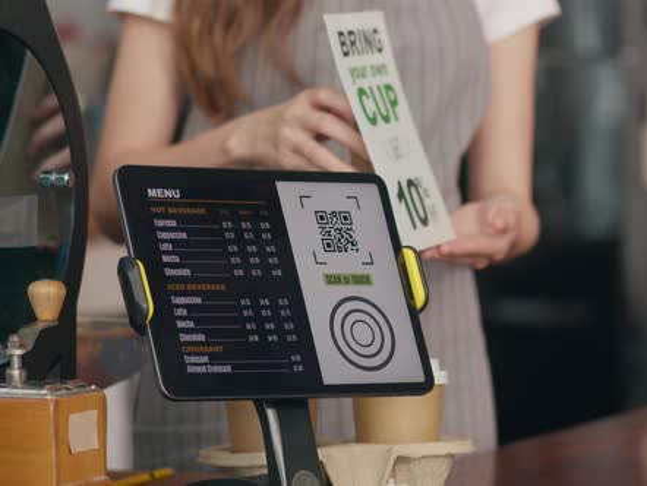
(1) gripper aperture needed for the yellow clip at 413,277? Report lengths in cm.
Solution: 2.0 centimetres
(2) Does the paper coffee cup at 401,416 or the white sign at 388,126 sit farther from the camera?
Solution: the white sign
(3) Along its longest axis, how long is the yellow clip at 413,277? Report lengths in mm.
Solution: 58 millimetres
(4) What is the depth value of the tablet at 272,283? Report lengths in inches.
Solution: 73.1 inches
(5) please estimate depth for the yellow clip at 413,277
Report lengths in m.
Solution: 1.933 metres
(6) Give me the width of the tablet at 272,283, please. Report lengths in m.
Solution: 0.287 metres
